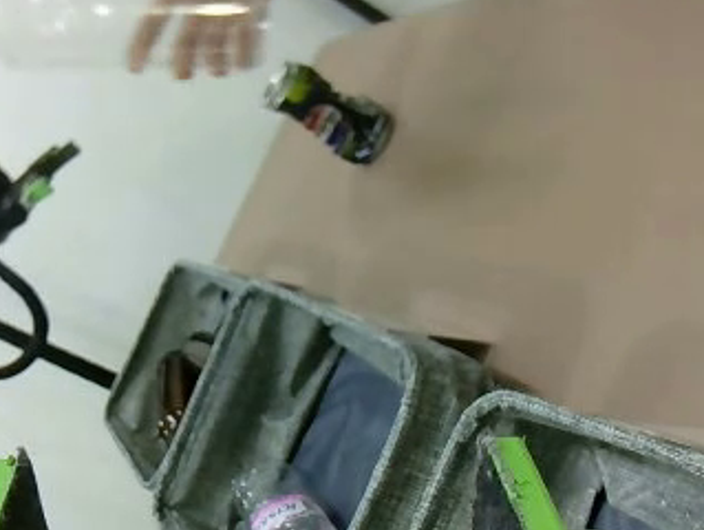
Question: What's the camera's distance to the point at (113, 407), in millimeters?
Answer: Looks like 969 mm.

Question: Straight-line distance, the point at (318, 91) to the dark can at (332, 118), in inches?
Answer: Just about 1.2 in.

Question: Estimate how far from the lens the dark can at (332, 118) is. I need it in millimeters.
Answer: The camera is 805 mm from the dark can at (332, 118).

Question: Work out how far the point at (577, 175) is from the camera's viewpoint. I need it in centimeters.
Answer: Its depth is about 54.0 cm.

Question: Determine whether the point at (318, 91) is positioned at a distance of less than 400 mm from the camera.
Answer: No.

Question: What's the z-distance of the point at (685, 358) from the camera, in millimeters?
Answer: Estimated at 397 mm.

